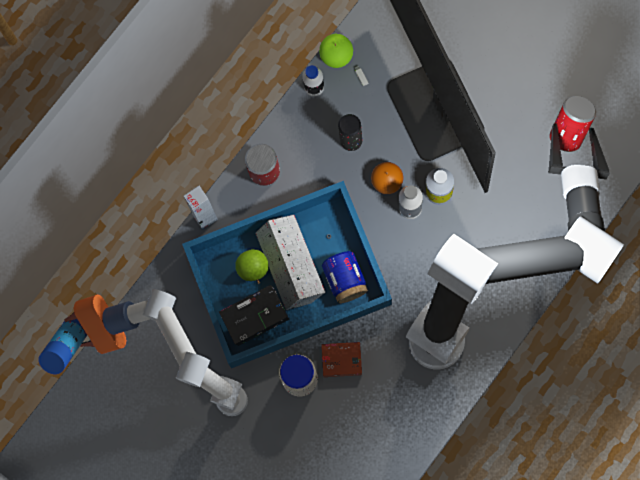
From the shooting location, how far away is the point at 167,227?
4609 millimetres

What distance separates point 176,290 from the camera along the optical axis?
12.919ft

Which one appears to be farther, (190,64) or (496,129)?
(190,64)

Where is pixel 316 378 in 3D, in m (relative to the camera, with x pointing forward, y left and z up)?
(3.824, 0.008, -0.314)

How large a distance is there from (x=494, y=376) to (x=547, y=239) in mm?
534

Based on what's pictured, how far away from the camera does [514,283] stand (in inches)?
153.68

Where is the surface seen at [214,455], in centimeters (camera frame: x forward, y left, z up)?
(384.7, 24.1, -49.2)

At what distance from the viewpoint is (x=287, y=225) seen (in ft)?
12.73

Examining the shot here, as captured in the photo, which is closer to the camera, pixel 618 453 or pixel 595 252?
pixel 595 252

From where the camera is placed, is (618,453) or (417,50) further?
(618,453)

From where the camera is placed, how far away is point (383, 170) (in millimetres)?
3908

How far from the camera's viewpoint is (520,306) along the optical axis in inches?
153.18

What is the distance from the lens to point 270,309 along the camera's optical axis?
12.432ft

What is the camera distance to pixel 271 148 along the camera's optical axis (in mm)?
3891

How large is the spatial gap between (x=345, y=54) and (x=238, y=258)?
0.55 metres

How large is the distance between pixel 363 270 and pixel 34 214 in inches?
33.43

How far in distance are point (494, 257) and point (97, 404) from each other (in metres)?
1.06
